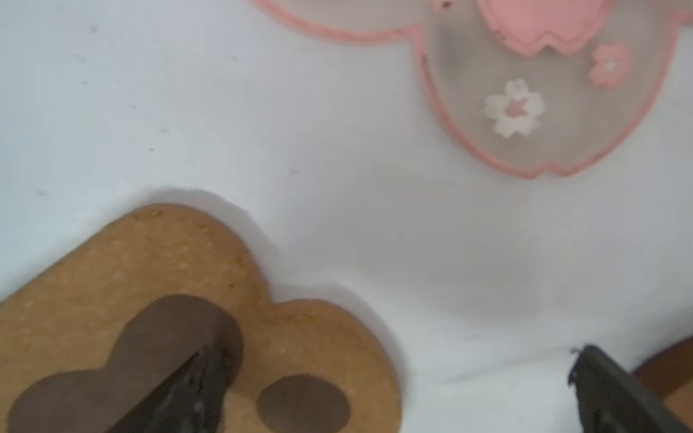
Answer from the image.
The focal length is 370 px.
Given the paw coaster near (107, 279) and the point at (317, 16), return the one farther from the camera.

The paw coaster near (107, 279)

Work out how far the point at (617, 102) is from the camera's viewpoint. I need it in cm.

Roughly 8.5 cm

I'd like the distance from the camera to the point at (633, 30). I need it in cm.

Roughly 7.9 cm

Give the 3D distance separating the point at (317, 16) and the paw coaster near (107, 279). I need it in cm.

Roughly 8.0 cm

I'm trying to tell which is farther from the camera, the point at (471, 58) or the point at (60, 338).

The point at (60, 338)

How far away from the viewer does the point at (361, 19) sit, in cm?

Roughly 8.4 cm

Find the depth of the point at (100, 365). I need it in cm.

Roughly 11.2 cm

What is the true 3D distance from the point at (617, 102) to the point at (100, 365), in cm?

Roughly 14.7 cm

